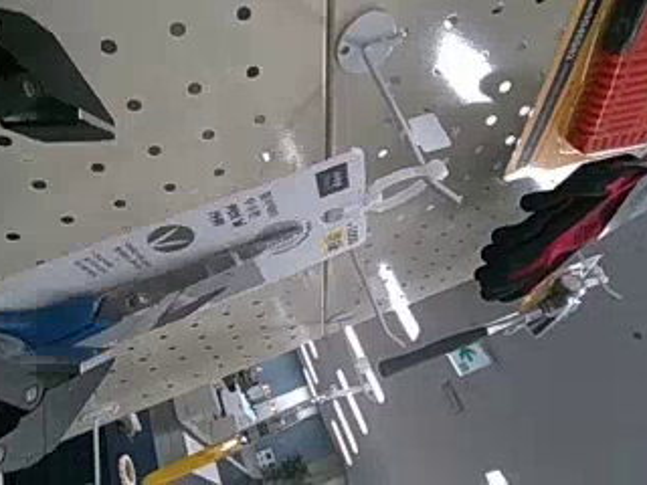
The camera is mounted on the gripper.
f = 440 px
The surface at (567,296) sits 504mm from the camera.
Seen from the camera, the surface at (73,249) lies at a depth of 255mm.
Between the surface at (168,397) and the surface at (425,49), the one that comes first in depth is the surface at (425,49).
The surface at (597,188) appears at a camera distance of 331mm.
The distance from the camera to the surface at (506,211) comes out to 464mm.
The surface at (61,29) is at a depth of 163mm.
